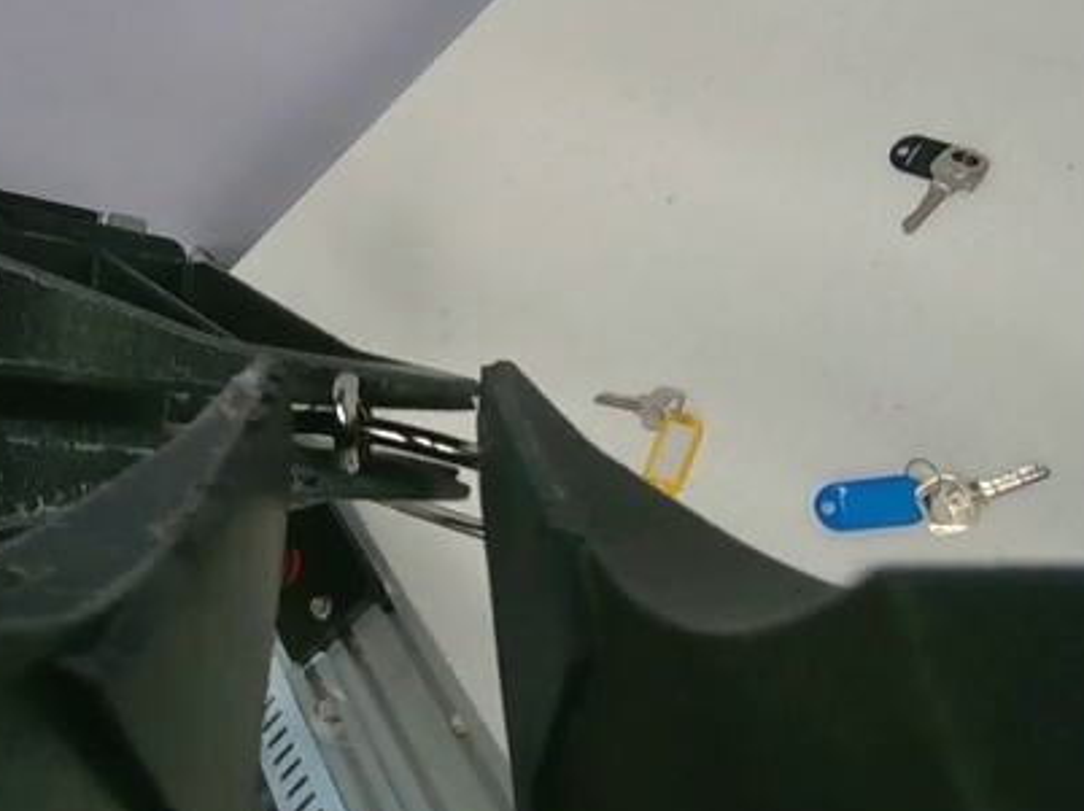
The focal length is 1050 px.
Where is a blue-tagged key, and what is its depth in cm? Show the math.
Position in the image: (877, 505)
Edges: (815, 511), (919, 498)
Size in pixels = sqrt((919 - 815)^2 + (511 - 498)^2) = 105 px
Actual size ≈ 4.4 cm
Distance = focal length * actual size / size in pixels = 1050 * 4.4 / 105 = 44.0 cm
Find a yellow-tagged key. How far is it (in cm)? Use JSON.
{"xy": [667, 440], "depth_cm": 54.8}
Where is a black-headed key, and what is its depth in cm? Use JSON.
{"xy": [931, 163], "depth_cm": 54.1}
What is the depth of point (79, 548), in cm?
8.0
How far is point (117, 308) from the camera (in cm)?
16.3
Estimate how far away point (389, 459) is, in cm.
16.2
